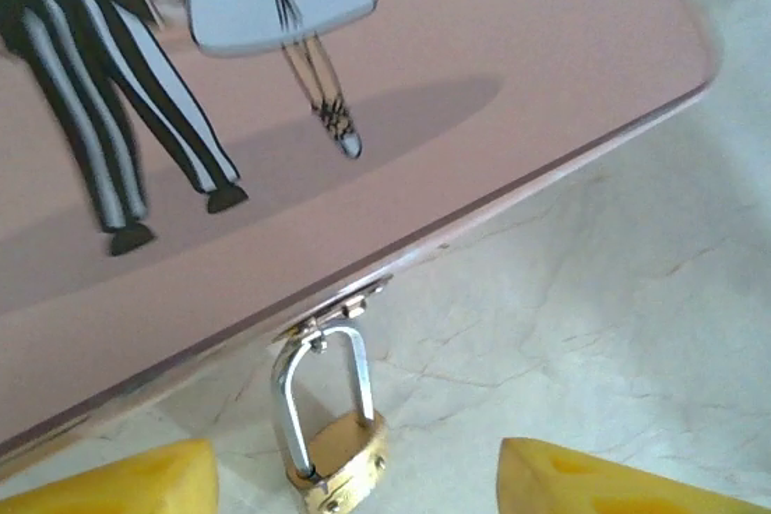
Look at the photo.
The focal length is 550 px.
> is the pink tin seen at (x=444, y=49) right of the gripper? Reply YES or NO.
YES
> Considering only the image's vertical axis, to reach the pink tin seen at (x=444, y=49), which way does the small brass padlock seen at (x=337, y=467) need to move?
up
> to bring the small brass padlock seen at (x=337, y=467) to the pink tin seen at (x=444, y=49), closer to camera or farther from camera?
closer
